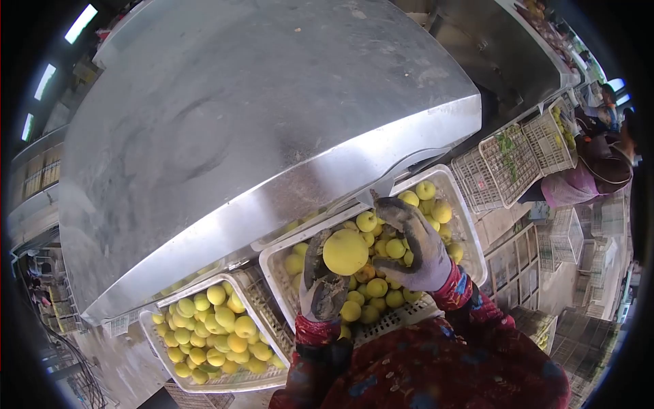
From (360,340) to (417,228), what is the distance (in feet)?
1.366

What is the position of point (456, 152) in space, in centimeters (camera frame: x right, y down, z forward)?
(82.0, -39.2, 112.6)

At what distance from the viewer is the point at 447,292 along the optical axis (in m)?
0.256

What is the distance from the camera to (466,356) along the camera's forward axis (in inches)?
8.09

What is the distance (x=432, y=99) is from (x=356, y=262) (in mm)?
212

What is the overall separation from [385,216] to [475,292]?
0.221 meters

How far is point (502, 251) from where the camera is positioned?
4.104 feet

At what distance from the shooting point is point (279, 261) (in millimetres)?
558

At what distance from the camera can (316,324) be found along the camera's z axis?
0.297 metres

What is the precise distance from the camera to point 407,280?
0.252 meters

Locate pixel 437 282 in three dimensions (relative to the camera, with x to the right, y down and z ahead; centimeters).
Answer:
(15.0, 9.6, 25.2)

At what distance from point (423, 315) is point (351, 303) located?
0.197m

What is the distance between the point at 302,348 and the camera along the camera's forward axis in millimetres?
301

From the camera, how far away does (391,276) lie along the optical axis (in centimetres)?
26.3

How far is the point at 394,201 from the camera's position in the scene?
0.269 meters

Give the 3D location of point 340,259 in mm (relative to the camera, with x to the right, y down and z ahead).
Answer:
(15, 60, 267)
